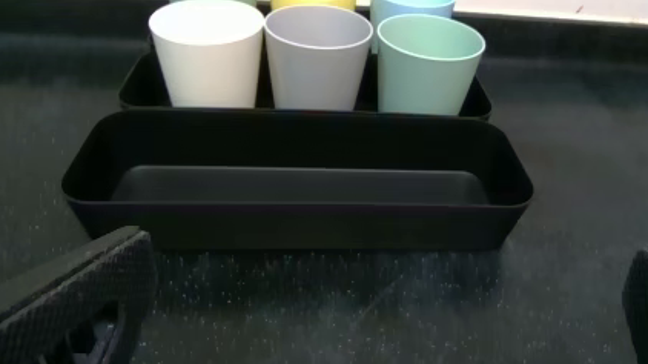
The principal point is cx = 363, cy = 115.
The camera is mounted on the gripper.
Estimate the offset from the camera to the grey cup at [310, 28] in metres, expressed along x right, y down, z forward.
(-0.039, -0.065, 0.373)
